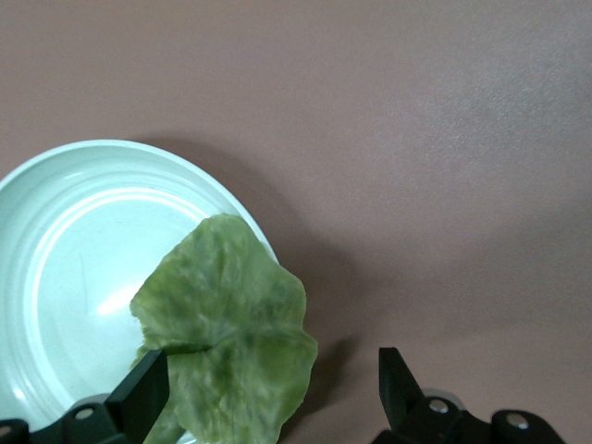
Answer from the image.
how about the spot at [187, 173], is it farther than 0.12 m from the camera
Yes

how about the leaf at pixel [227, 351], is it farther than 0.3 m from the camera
No

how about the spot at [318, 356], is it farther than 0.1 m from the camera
Yes

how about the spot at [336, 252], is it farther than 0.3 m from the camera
No

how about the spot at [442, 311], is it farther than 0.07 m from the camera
Yes

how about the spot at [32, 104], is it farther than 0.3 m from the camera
No

